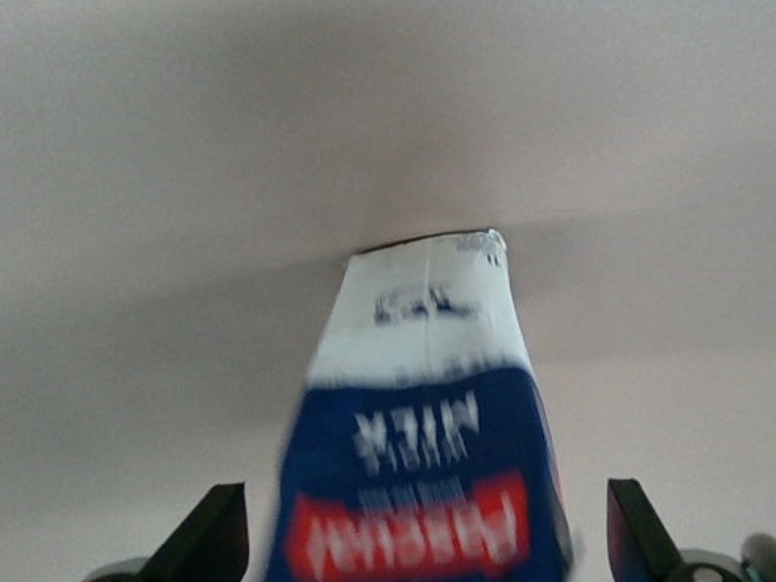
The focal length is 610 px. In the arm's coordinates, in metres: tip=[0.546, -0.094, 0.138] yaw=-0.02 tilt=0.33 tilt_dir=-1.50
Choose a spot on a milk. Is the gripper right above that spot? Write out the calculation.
Milk: at (417, 496)
Going straight down, the gripper lands at: (427, 491)
Error right in the image ≈ -0.002 m
Error up in the image ≈ 0.011 m
Image right, in the arm's axes = (cos(yaw), sin(yaw)) = (cos(-0.02), sin(-0.02)) = (1.000, -0.020)
Image up, in the arm's axes = (-sin(yaw), cos(yaw)) = (0.020, 1.000)
Move = error right · image right + error up · image up = -0.002 · (1.000, -0.020) + 0.011 · (0.020, 1.000) = (-0.002, 0.011) m
New position = tip + move = (0.546, -0.094) + (-0.002, 0.011) = (0.544, -0.083) m
Distance to move = √((-0.002)² + 0.011²) = 0.011 m
Lined up (within 0.02 m)? 0.011 < 0.02, so yes
